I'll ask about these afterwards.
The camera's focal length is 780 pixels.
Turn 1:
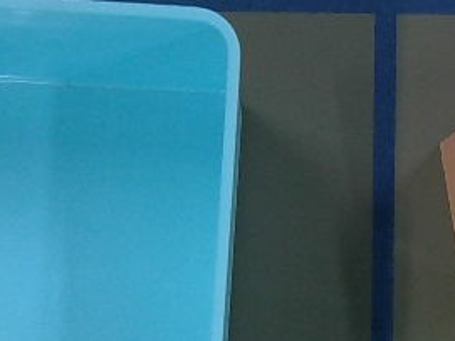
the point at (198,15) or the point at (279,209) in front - the point at (198,15)
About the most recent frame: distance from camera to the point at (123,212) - 37 cm
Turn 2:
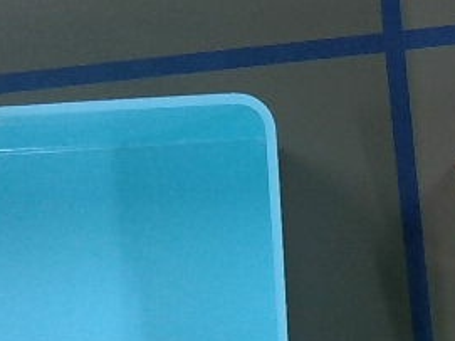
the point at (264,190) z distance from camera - 41 cm
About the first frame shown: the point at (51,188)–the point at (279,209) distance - 11 cm
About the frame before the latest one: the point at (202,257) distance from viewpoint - 36 cm
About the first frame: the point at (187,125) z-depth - 37 cm
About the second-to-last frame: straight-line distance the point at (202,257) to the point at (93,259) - 5 cm
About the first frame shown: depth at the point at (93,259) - 37 cm
